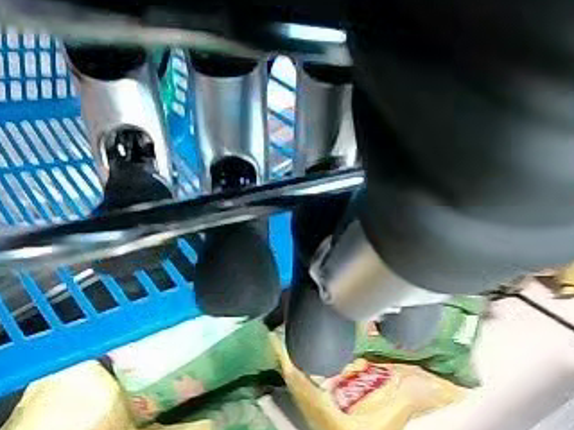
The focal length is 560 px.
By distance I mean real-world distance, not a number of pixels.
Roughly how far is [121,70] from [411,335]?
8.4 centimetres

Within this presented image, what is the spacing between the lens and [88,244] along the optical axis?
0.10 metres

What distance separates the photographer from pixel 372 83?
0.227 ft

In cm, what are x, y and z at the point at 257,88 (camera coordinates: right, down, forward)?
(-0.7, -2.7, 12.9)

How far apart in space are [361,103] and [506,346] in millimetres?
635

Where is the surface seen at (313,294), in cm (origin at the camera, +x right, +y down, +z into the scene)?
(0.6, 1.7, 12.0)

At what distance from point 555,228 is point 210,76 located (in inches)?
3.09

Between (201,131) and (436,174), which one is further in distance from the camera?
(201,131)

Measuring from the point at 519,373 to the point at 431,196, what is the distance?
2.018 ft

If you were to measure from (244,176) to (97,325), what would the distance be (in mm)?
160

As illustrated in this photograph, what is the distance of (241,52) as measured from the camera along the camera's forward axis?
94 millimetres

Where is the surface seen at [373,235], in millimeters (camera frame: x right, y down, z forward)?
(13, 3, 88)

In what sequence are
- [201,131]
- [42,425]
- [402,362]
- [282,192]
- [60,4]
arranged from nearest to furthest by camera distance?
[60,4] → [282,192] → [201,131] → [42,425] → [402,362]

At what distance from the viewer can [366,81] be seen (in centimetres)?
7.0

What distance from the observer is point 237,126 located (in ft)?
0.43

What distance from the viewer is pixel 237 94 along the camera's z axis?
12.6 centimetres

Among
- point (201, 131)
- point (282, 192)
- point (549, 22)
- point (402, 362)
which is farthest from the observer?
point (402, 362)

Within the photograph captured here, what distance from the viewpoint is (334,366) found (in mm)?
125

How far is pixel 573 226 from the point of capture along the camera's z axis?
0.07 meters

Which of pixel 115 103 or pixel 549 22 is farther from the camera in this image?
pixel 115 103

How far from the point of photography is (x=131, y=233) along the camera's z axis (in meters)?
0.10

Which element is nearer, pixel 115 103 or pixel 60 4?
pixel 60 4

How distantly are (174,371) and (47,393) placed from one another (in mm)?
129
